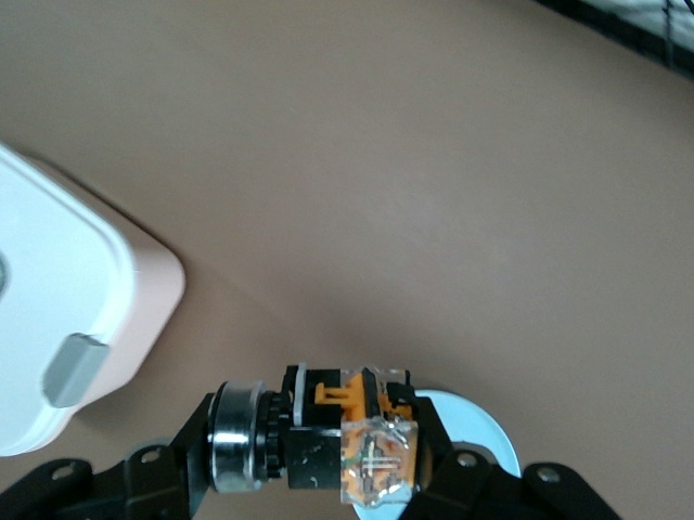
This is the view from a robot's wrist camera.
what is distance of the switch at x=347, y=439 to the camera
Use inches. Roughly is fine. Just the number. 5
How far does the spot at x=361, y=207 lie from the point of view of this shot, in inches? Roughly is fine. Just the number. 19
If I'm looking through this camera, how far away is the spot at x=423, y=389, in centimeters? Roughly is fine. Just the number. 47
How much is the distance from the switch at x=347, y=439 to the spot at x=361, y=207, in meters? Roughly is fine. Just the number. 0.38
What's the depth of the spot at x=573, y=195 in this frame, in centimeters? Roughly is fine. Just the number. 45
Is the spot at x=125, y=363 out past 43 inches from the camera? no
